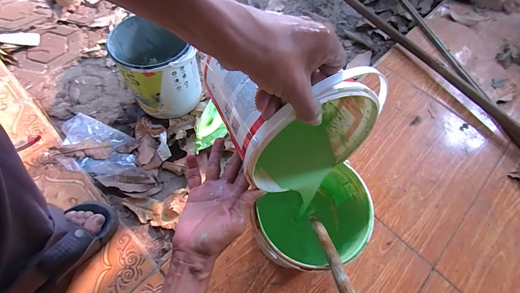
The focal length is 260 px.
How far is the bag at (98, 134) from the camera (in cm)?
62.6
